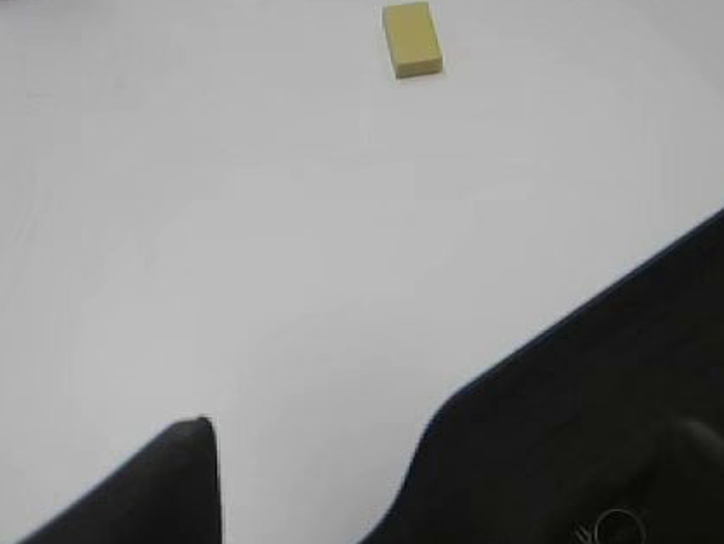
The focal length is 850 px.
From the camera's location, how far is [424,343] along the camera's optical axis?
13.09 inches

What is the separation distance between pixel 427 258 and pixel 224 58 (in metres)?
0.132

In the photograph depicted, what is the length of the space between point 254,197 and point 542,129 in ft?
0.420

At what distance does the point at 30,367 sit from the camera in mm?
332

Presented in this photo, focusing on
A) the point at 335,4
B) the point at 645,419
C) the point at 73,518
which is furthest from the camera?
the point at 645,419

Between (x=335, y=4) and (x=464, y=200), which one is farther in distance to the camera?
(x=335, y=4)

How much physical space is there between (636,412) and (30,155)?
2.636ft

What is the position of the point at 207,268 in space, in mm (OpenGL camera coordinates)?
(-62, 1, -347)

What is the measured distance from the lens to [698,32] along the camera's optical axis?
0.386 metres

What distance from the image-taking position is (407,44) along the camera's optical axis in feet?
1.223

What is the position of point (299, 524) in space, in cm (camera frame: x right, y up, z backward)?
(-2.2, -8.9, -30.8)

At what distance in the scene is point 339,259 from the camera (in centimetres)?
34.7

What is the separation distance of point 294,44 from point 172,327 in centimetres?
14.1

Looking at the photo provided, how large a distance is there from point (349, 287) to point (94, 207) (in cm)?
11.1

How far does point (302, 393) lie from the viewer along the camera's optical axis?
32.6cm

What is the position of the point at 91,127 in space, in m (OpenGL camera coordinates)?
(-0.115, 0.062, -0.373)

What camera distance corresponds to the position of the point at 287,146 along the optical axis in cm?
36.8

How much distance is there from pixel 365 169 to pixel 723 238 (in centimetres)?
84.7

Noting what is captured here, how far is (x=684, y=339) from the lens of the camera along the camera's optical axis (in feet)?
3.357

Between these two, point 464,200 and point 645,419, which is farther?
point 645,419

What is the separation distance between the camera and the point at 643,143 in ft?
1.196

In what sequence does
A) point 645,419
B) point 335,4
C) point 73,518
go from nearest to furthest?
1. point 73,518
2. point 335,4
3. point 645,419

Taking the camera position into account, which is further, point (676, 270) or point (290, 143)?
point (676, 270)
